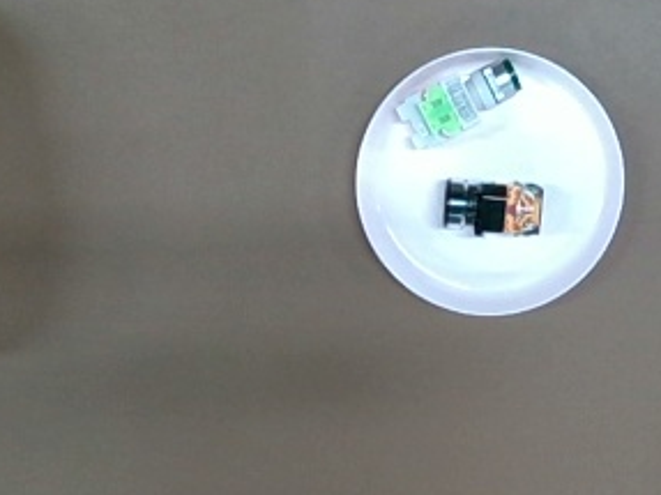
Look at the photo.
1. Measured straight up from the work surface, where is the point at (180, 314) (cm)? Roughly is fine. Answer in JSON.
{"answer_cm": 0}
